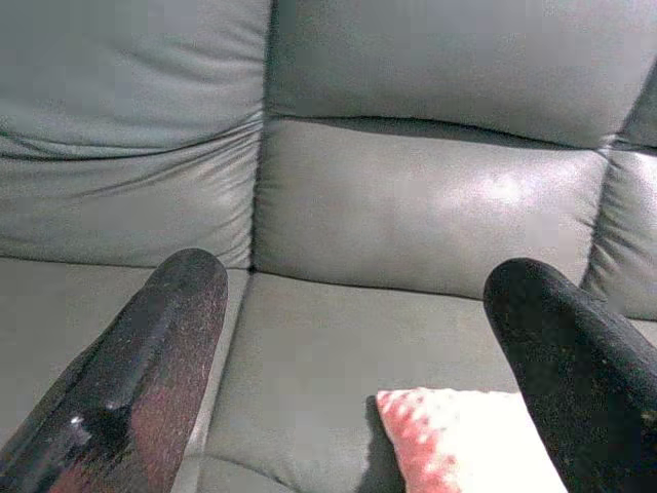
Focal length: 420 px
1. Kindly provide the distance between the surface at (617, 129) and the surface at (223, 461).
Somewhere around 0.669 m.
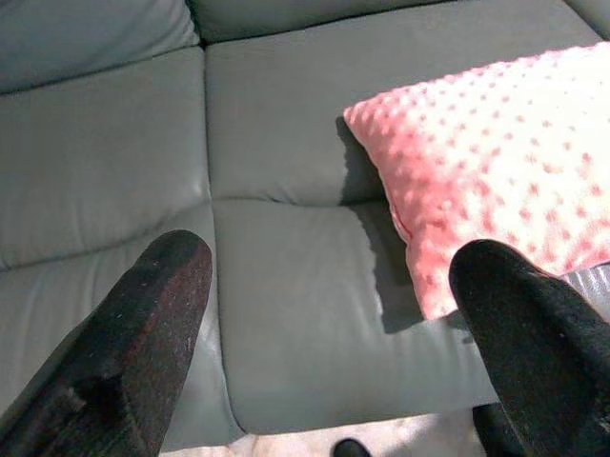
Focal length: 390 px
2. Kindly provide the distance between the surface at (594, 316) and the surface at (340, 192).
Somewhere around 0.360 m.
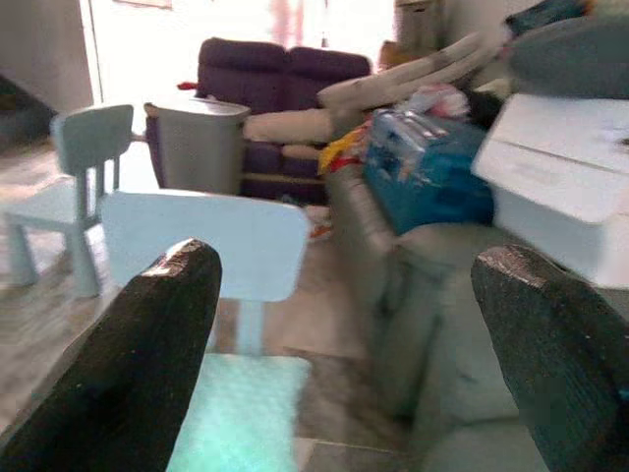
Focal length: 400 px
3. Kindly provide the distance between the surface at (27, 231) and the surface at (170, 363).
Somewhere around 1.414 m.
